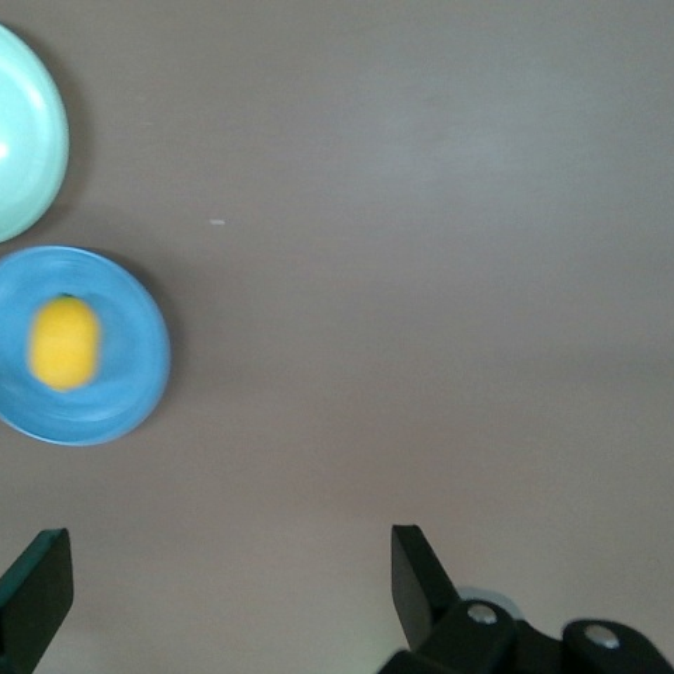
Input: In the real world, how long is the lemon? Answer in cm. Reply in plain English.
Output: About 8.6 centimetres.
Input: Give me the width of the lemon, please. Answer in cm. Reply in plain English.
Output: I'd estimate 6.0 centimetres.
